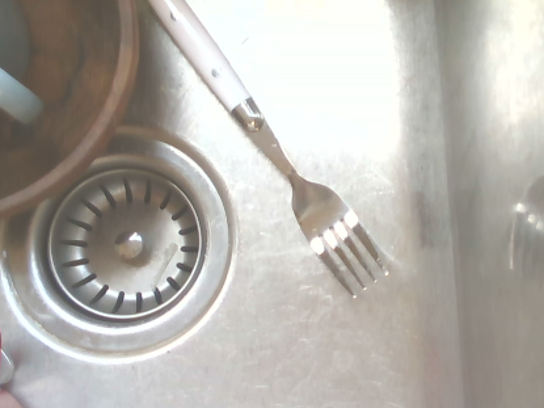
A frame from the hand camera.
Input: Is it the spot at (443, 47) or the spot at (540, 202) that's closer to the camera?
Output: The spot at (540, 202).
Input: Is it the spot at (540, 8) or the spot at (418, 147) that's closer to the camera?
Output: The spot at (540, 8).
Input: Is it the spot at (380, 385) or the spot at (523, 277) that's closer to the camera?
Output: The spot at (523, 277).
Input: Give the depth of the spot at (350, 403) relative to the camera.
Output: 15 inches.
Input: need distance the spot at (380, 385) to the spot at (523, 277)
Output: 5 inches.
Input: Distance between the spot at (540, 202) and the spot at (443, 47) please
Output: 5 inches.
